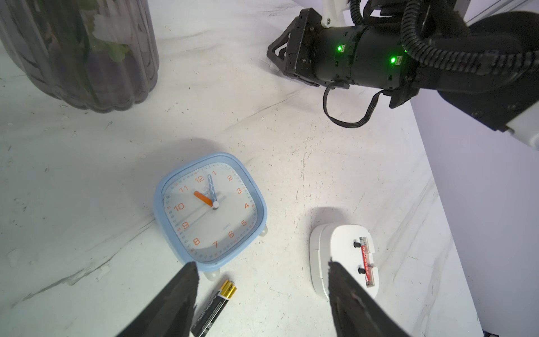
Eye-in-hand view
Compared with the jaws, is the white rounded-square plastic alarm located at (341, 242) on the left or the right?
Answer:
right
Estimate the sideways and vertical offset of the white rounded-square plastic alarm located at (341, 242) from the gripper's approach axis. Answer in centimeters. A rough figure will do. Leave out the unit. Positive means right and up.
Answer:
(10, -10)
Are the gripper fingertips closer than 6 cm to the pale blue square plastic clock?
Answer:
No
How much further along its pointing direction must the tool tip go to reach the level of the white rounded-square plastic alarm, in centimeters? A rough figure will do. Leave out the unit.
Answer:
11
